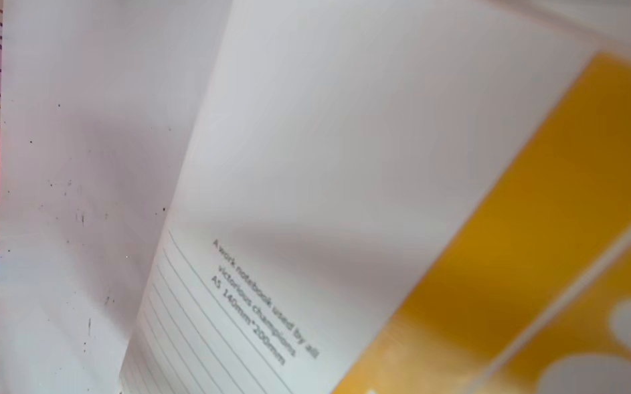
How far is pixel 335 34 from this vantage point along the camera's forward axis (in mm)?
118

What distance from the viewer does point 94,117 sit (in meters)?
0.25

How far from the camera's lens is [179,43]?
179 millimetres

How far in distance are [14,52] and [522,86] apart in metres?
0.46

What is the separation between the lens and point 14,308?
1.299ft

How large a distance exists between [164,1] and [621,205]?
0.17 meters

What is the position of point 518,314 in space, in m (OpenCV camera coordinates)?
(0.034, 0.020, 0.096)

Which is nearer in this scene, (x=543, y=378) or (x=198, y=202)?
(x=543, y=378)

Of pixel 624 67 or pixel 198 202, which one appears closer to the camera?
pixel 624 67

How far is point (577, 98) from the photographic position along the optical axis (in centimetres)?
9.0

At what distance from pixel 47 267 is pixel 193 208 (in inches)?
9.16

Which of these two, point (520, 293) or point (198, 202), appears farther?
point (198, 202)

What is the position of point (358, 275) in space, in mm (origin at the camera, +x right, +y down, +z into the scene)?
(9, 18, 118)

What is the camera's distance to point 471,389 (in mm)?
101

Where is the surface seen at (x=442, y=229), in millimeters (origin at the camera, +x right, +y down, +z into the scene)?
(24, 6, 105)

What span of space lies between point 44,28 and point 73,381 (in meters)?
0.26

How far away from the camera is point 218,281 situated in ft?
0.50

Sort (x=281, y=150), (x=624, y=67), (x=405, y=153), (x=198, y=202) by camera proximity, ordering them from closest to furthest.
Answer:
(x=624, y=67)
(x=405, y=153)
(x=281, y=150)
(x=198, y=202)

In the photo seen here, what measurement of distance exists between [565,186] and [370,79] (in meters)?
0.04

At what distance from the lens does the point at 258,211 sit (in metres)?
0.14

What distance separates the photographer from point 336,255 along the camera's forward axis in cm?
12.1

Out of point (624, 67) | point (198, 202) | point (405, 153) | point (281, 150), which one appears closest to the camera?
point (624, 67)

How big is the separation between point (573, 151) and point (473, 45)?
0.98 inches
